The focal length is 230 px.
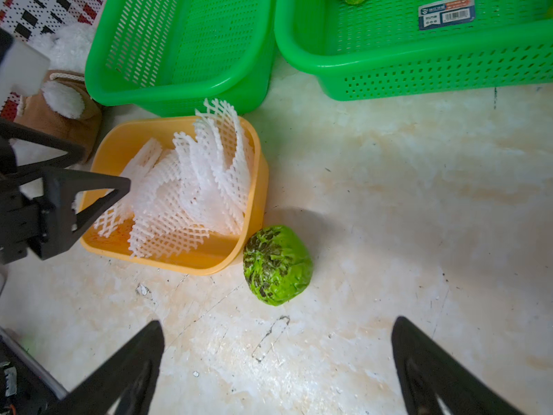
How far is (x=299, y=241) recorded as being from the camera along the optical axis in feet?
0.739

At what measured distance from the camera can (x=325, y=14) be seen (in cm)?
31.7

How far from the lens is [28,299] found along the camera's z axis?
384 mm

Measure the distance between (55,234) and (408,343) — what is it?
24.4 centimetres

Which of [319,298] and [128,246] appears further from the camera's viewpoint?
[128,246]

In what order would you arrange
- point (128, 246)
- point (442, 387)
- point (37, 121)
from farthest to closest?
point (37, 121), point (128, 246), point (442, 387)

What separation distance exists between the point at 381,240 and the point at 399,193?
5.0 cm

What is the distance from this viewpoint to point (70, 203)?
180mm

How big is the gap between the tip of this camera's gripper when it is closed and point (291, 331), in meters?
0.173

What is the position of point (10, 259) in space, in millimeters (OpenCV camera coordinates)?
(-198, 36, 170)

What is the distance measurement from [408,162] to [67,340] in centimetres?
51.2

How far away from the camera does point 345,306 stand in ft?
0.790

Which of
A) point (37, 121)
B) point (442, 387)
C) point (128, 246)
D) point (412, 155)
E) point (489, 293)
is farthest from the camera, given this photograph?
point (37, 121)

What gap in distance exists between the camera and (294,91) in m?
0.317

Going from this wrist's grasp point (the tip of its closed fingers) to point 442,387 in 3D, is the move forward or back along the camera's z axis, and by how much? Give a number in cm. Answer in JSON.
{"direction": "back", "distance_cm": 2.4}

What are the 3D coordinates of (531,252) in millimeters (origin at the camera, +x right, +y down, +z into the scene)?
(223, 37, 207)

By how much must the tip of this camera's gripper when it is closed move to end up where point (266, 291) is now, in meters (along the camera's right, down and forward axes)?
(-0.008, 0.021, 0.113)

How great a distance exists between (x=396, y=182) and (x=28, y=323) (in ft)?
1.897

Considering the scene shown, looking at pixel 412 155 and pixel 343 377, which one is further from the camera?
pixel 412 155

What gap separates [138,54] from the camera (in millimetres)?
364

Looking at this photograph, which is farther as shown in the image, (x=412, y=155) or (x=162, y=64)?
(x=162, y=64)

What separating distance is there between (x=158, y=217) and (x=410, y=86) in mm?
301

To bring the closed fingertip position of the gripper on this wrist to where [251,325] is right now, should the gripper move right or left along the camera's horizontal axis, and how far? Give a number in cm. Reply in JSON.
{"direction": "left", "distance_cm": 2.7}

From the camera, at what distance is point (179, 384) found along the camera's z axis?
27.5 centimetres

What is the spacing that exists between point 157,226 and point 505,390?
1.139 ft

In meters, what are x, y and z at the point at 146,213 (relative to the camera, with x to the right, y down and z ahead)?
(-0.147, 0.006, 0.261)

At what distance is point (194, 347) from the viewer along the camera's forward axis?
0.280 meters
